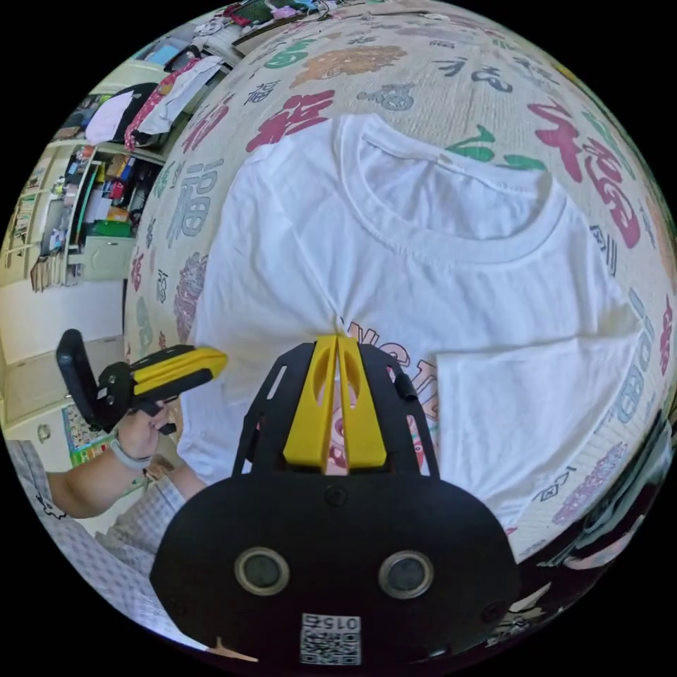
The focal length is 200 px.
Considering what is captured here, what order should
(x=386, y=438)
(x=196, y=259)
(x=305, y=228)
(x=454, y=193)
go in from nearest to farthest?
(x=386, y=438)
(x=454, y=193)
(x=305, y=228)
(x=196, y=259)

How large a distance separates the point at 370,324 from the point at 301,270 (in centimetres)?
7.2

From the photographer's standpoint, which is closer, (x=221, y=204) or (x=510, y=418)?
(x=510, y=418)

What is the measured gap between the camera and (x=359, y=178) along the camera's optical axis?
0.404 feet

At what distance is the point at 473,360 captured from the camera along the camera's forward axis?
0.392 ft

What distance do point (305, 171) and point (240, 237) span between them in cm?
9.2

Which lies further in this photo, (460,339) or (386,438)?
(460,339)

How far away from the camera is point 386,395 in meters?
0.079

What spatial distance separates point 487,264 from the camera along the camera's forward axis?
0.104 meters

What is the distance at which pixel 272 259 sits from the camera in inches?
6.40

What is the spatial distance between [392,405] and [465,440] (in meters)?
0.109

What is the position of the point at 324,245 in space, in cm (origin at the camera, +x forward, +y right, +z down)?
(14.4, -1.2, -7.8)

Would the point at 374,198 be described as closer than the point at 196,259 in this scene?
Yes

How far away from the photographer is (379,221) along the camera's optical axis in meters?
0.126

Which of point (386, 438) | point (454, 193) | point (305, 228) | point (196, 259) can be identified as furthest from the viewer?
point (196, 259)

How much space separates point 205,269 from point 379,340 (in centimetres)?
22.2

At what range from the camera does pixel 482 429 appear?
12.3cm

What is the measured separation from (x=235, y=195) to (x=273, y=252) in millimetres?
100

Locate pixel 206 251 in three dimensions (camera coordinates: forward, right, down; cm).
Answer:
(19.6, -16.4, -11.6)

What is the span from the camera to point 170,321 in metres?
0.257

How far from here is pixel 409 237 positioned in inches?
4.77

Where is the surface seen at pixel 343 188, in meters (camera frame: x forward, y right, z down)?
(0.130, 0.003, -0.125)

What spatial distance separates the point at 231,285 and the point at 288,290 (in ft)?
0.250
